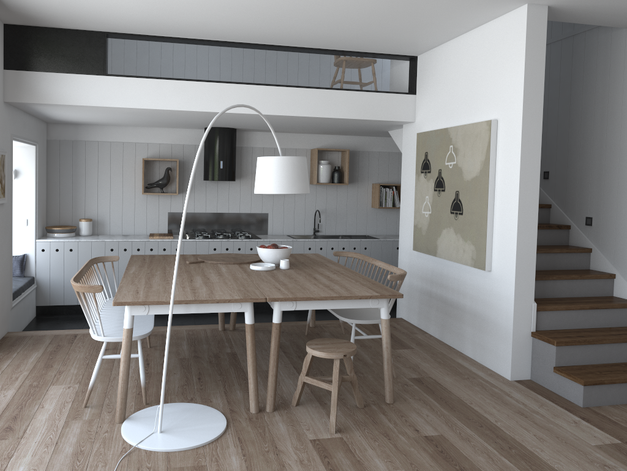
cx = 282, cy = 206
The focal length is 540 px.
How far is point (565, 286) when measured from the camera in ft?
15.0

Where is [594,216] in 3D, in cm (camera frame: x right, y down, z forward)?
(284, 9, 491)

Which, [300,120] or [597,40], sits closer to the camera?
[597,40]

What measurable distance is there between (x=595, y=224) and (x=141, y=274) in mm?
4003

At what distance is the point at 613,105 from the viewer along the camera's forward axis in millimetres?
4730

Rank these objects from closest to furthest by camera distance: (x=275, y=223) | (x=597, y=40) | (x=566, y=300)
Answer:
(x=566, y=300), (x=597, y=40), (x=275, y=223)

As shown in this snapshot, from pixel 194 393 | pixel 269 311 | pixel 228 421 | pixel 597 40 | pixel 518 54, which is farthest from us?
pixel 269 311

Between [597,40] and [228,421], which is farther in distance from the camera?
[597,40]

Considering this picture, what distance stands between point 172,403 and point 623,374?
10.2 feet

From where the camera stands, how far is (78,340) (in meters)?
4.94

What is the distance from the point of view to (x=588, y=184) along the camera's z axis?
4.99 m

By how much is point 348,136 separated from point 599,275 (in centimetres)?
383

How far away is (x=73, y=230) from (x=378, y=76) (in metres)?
4.04

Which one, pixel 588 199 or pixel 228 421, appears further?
pixel 588 199

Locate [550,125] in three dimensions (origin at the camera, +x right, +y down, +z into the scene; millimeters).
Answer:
(2718, -822, 5494)

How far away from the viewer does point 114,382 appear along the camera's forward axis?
3928 millimetres

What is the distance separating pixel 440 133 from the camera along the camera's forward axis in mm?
5132

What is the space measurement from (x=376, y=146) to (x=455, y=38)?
2820 millimetres

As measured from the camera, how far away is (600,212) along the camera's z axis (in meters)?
4.84

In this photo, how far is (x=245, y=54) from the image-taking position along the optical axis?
542cm

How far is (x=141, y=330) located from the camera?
145 inches

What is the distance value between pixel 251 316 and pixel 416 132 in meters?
3.16

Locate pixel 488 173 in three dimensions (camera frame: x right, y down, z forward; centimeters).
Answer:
(167, -27, 437)
